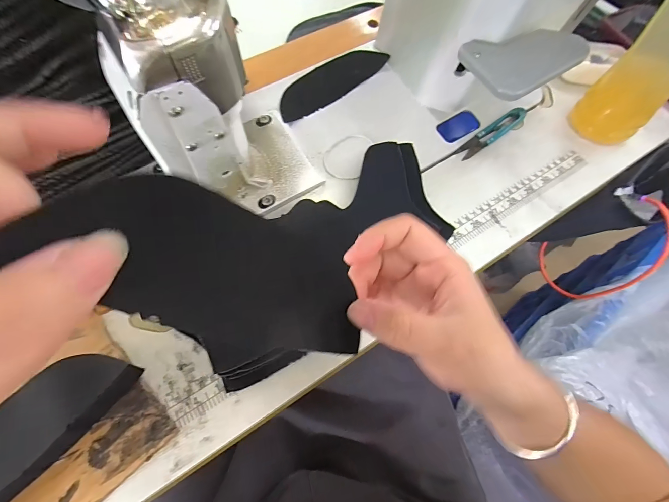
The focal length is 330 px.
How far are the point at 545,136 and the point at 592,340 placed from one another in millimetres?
285

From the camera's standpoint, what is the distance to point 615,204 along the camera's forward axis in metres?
0.40

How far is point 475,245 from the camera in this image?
31.9 centimetres

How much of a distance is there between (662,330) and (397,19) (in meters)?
0.82

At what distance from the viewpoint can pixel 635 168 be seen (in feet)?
1.24

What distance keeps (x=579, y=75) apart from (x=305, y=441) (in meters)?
0.57

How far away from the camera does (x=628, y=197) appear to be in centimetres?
44.6

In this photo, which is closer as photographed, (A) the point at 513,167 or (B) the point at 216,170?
(B) the point at 216,170

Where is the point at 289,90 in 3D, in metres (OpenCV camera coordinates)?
(-0.051, -0.182, 0.372)

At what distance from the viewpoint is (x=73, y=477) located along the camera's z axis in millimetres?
233

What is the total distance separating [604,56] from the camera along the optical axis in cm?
40.3

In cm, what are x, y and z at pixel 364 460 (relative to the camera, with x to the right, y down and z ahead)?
(3.5, 24.0, 37.4)

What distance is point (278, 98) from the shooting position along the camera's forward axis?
1.201 ft

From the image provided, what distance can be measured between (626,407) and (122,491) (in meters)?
0.73

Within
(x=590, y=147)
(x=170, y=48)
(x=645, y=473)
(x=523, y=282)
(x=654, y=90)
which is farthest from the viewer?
(x=523, y=282)

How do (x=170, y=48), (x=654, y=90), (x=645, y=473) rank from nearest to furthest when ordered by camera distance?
(x=170, y=48) < (x=645, y=473) < (x=654, y=90)

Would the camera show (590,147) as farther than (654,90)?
Yes

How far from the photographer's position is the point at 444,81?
0.35 metres

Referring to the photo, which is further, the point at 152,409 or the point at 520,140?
the point at 520,140

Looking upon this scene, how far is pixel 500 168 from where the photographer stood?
360 millimetres

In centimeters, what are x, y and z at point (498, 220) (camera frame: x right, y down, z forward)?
(16.7, -3.2, 33.4)

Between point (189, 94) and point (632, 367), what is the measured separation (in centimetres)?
87.8

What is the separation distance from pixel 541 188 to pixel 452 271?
24.5 cm
